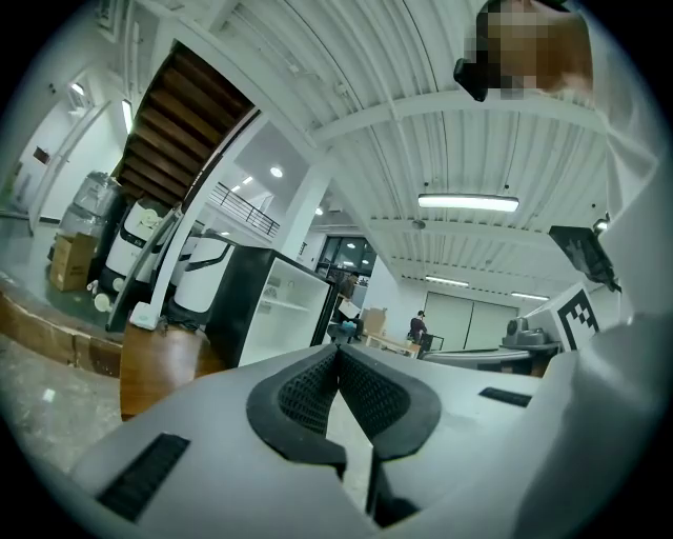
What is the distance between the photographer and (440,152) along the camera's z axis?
104.83 inches

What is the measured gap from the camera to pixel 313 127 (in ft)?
9.864

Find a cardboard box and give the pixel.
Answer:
(72,260)

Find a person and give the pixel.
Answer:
(417, 326)

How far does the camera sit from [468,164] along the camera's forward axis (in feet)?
8.484

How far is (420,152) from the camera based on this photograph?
288.0 cm

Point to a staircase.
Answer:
[179,131]

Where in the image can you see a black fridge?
(237, 305)

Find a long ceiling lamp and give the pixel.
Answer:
(467, 200)

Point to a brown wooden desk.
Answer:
(158, 367)
